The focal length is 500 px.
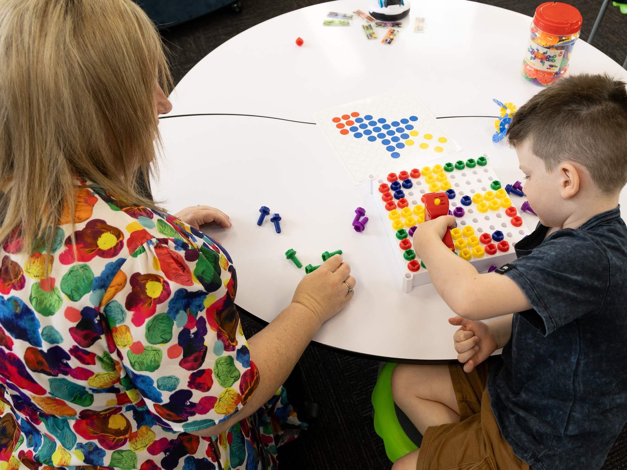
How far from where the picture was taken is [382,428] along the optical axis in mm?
1042

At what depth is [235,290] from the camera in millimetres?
937

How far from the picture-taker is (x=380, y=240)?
1.05 metres

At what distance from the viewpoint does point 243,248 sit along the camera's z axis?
1.06m

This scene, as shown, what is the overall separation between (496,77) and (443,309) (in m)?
0.79

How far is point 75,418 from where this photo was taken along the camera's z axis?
0.82 m

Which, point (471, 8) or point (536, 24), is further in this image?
point (471, 8)

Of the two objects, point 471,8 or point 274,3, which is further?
point 274,3

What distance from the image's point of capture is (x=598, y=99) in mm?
833

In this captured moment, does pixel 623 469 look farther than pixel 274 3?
No

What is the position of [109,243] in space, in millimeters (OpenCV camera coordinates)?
(-281, 11, 689)

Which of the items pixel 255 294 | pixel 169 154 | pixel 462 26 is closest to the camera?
pixel 255 294

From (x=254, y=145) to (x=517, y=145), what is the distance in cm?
64

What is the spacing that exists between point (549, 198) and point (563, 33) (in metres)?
0.62

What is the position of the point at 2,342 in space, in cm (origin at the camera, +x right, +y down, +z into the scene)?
(-43, 15, 70)

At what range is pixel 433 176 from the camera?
111 centimetres

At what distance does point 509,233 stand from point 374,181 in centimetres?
30

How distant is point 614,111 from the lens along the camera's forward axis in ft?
2.69

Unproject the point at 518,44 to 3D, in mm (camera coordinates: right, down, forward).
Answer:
(621, -575, 1484)

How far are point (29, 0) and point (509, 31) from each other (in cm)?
135

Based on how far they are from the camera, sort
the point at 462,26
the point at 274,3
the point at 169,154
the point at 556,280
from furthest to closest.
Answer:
1. the point at 274,3
2. the point at 462,26
3. the point at 169,154
4. the point at 556,280

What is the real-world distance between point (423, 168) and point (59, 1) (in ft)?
2.51

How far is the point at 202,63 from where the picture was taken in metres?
1.54
